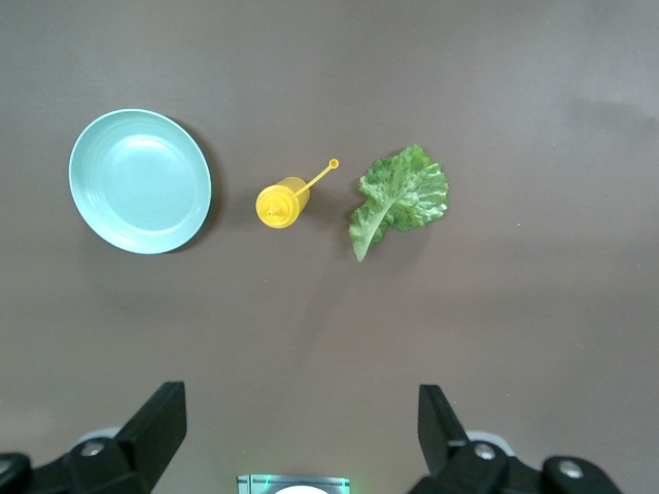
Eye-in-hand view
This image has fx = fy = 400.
(1) With respect to the gripper, is the yellow squeeze bottle located on the left or on the right?
[1] left
[2] right
Solution: 1
(2) Which way and how far, on each of its three axes, should the hand travel to reach the green lettuce leaf?
[1] right: 4.5 in; up: 4.0 in; forward: 15.7 in
[2] left: 4.5 in; down: 4.0 in; forward: 15.7 in
[3] left: 4.5 in; up: 4.0 in; forward: 15.7 in
[4] right: 4.5 in; down: 4.0 in; forward: 15.7 in
Solution: 1
(3) Camera frame question: should the TCP go up or down to point at the yellow squeeze bottle?
[1] up
[2] down
Solution: 1
